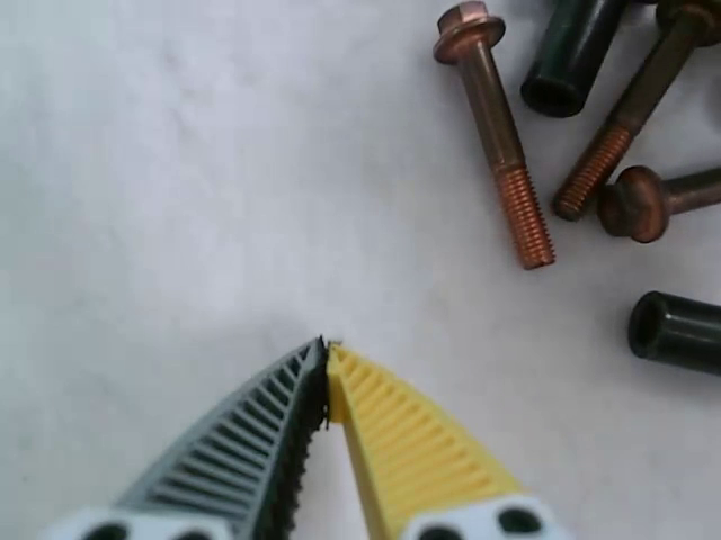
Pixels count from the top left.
The surface at (63, 332) has a depth from the camera of 150 mm.
From the camera's viewpoint, the closer of the sleeve @ (676, 329) and the surface at (272, 279) is the sleeve @ (676, 329).
The distance of the surface at (63, 332) from the sleeve @ (676, 329) is about 166 mm.
The actual distance between the bolt @ (496, 135) and the surface at (272, 279) is close to 75 mm.
From the lens, the bolt @ (496, 135) is about 141 mm away.
Along the camera's viewing axis, the surface at (65, 181) is 158 mm out.
Ranking the surface at (651, 356) and the surface at (465, 119) by depth, the farther comes out as the surface at (465, 119).
